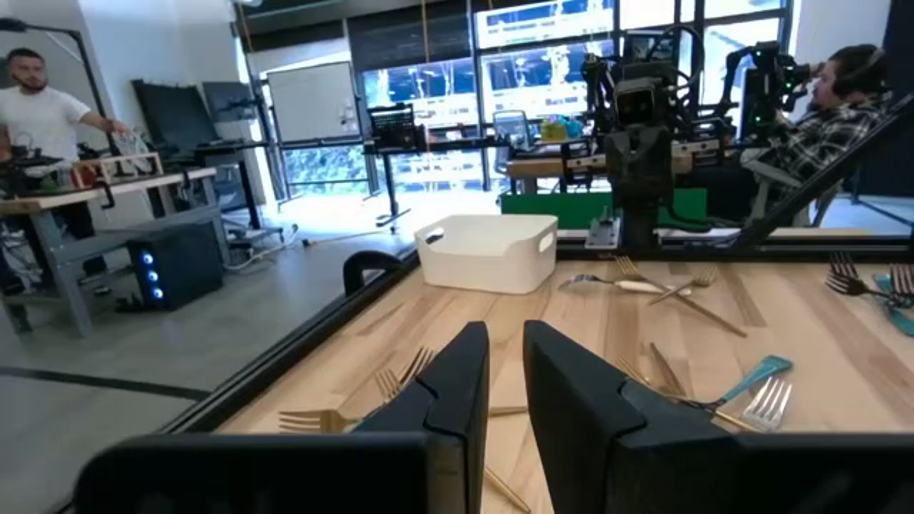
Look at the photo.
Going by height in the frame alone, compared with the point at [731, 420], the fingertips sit higher.
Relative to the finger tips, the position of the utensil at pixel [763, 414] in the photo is lower.
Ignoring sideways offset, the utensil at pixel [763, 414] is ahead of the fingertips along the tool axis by 20.6 cm.
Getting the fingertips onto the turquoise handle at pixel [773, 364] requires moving 27.9 cm right, 18.1 cm down and 27.3 cm forward.
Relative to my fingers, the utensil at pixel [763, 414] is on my right.
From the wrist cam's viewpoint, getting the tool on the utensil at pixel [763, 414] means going down.
